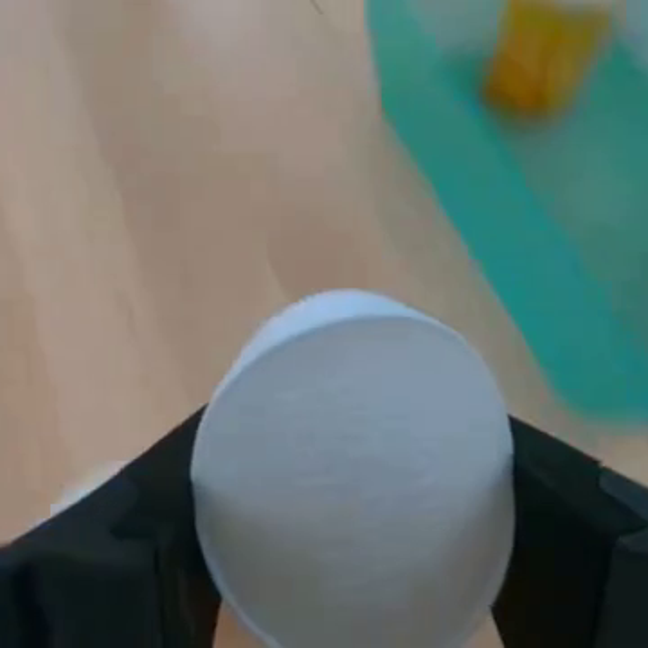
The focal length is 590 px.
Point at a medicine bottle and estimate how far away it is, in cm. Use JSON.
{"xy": [350, 476], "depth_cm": 7.3}
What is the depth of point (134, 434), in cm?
20.1
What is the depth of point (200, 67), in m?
0.25
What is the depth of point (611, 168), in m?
0.22
